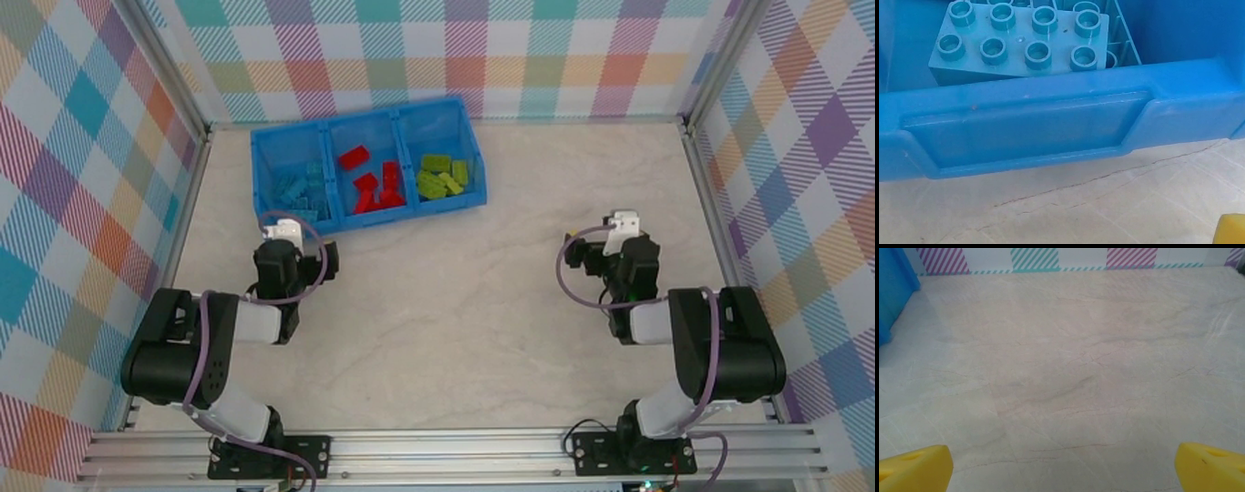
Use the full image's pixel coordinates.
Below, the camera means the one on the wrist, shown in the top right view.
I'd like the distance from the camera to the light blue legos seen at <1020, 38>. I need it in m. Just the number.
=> 0.132
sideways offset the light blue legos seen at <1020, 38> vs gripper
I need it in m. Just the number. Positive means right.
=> -0.005
